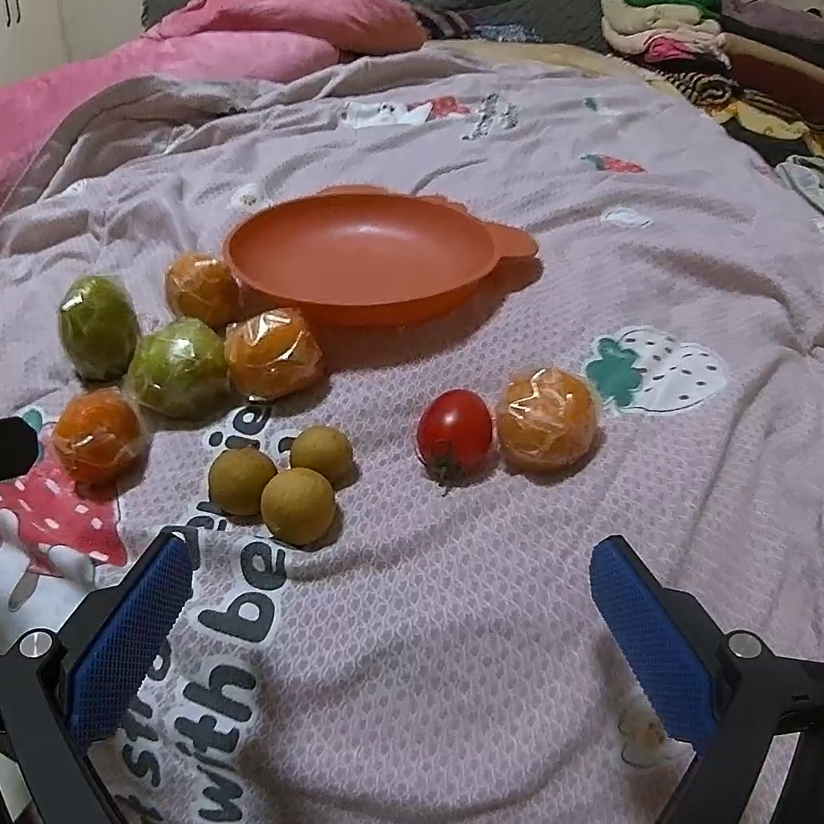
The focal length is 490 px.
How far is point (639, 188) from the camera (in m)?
0.296
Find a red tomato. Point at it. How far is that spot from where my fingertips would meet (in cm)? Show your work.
Where the fingertips would meet: at (395, 539), depth ~ 12.9 cm
Red tomato: at (454, 431), depth ~ 17.2 cm
Forward = object depth - fingertip depth = 17.2 - 12.9 = 4.3 cm
Right of the fingertips ~ 2.1 cm
Down from the fingertips ~ -2.7 cm
Total distance = sqrt(forward**2 + right**2 + down**2) = sqrt(4.3**2 + 2.1**2 + (-2.7)**2) = 5.5 cm
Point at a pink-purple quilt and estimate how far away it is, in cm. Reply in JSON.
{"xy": [678, 325], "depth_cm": 21.8}
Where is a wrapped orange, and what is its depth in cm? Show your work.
Position in the image: (548, 419)
Edge pixels: (547, 368), (547, 474)
Apparent span = 474 - 368 = 106 px
Physical span ~ 3.8 cm
Depth = focal length * physical span / apparent span = 490 * 3.8 / 106 = 17.6 cm
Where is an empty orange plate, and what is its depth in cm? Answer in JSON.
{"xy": [365, 261], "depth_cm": 27.1}
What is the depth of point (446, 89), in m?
0.588
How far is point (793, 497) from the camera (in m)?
0.148
